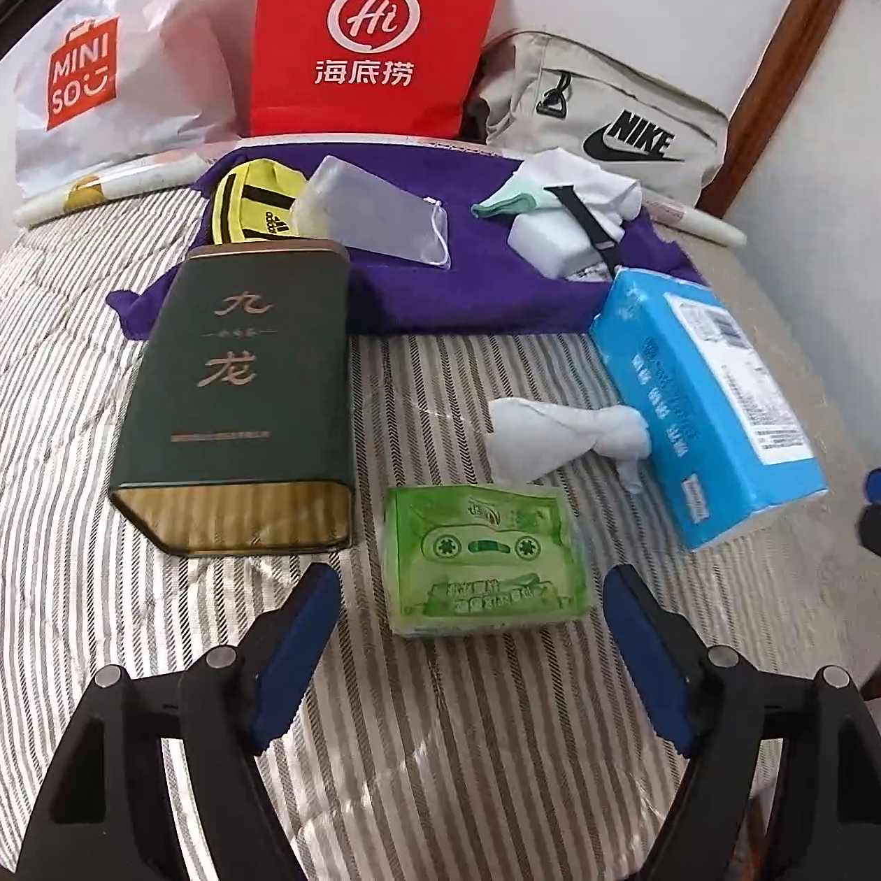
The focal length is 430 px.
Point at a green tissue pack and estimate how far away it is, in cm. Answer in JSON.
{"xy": [469, 557], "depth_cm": 14.8}
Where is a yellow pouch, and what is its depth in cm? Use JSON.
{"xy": [252, 203], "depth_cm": 20.2}
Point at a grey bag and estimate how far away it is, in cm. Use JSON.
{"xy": [542, 93], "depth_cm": 33.3}
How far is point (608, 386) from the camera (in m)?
0.251
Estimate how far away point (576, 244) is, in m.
0.265
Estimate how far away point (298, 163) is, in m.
0.273
